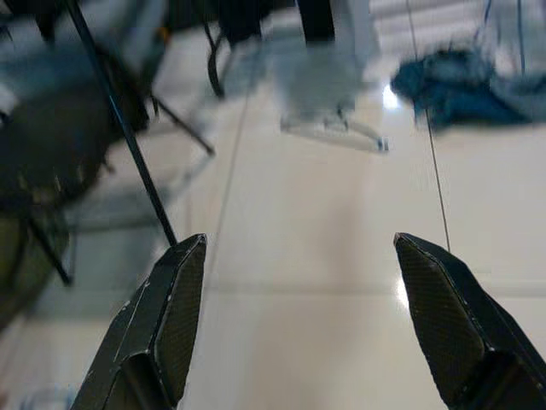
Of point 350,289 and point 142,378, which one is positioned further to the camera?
point 350,289

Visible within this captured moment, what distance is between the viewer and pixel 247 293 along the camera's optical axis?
2.863 feet

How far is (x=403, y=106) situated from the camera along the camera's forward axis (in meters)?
1.00

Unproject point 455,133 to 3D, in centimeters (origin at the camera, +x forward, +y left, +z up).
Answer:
(89.6, -47.2, 17.7)

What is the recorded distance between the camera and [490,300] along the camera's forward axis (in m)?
0.08

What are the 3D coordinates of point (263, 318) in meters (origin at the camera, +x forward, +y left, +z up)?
(0.838, 0.028, -0.285)

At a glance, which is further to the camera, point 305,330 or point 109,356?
point 305,330

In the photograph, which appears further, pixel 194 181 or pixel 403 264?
pixel 194 181

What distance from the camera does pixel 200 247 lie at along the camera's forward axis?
4.21 inches

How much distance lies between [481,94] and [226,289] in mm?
868

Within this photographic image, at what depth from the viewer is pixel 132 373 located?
0.220 feet

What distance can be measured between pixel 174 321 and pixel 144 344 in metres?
0.01

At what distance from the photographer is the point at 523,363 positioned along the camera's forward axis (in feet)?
0.22

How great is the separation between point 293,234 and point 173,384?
837mm

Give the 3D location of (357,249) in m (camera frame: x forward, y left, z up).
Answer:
(0.846, -0.204, -0.120)

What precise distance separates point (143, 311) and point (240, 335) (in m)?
0.82

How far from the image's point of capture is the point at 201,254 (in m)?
0.11

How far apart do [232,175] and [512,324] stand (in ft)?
3.36

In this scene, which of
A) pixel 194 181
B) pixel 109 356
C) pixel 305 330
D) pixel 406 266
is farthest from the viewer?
pixel 194 181

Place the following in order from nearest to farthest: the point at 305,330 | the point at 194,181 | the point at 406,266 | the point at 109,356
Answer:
the point at 109,356 < the point at 406,266 < the point at 305,330 < the point at 194,181

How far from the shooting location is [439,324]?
0.09m

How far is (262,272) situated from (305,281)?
11.6 cm

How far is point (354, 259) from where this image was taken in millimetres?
839
